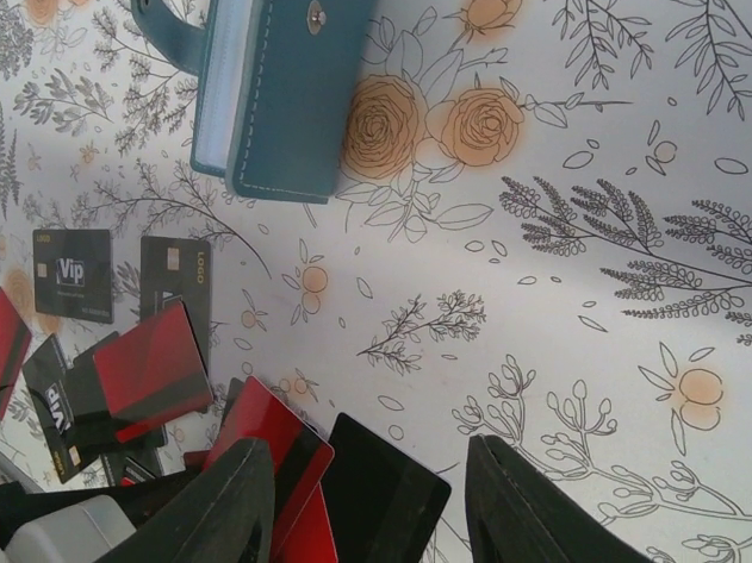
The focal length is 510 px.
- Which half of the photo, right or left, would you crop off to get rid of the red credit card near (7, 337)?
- Left
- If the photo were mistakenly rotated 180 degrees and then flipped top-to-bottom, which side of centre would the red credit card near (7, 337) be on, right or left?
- Right
